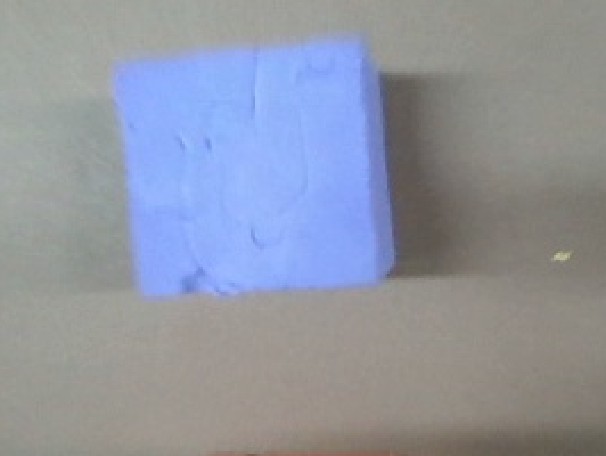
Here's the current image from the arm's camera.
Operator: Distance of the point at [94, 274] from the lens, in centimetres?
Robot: 29.1cm
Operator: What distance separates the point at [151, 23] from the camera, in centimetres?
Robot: 28.3cm
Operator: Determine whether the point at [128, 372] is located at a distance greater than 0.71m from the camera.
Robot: no
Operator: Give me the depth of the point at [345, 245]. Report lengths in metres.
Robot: 0.219m
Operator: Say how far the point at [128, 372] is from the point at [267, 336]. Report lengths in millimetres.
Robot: 48mm
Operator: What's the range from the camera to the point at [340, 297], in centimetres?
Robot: 27.8cm
